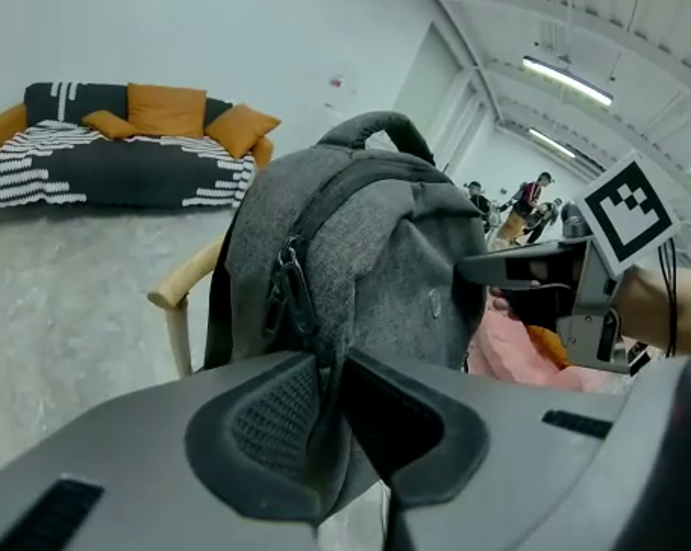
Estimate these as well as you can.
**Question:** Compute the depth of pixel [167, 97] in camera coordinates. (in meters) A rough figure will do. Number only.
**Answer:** 1.15

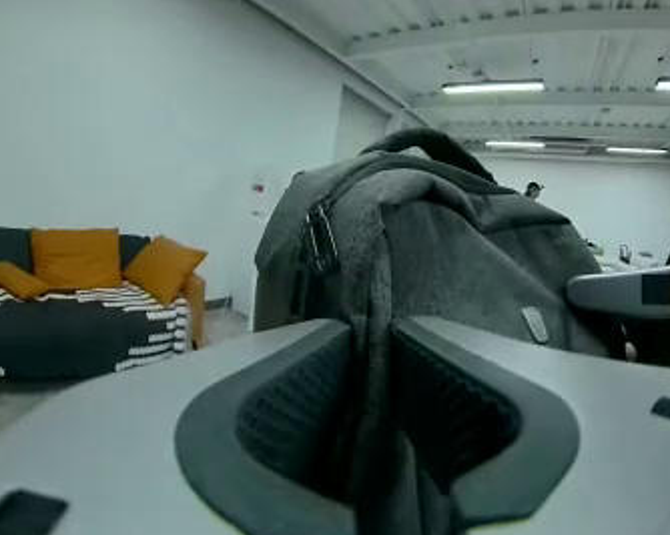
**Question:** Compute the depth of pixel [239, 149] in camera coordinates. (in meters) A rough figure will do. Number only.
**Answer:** 2.98

